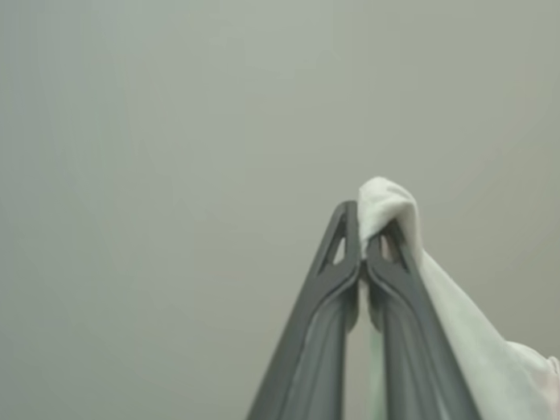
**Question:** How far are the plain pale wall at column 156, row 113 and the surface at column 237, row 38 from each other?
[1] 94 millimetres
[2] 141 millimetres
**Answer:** [2] 141 millimetres

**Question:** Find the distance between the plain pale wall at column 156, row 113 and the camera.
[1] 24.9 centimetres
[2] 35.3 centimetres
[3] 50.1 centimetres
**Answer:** [3] 50.1 centimetres

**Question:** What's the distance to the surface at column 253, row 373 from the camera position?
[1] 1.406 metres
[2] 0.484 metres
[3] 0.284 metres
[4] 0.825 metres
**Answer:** [2] 0.484 metres

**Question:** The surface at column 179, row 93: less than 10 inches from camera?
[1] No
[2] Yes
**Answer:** [1] No

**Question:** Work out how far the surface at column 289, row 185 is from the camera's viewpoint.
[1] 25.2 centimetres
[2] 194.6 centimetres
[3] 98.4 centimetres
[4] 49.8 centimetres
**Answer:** [4] 49.8 centimetres

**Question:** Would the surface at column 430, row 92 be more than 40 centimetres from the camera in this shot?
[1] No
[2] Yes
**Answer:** [2] Yes

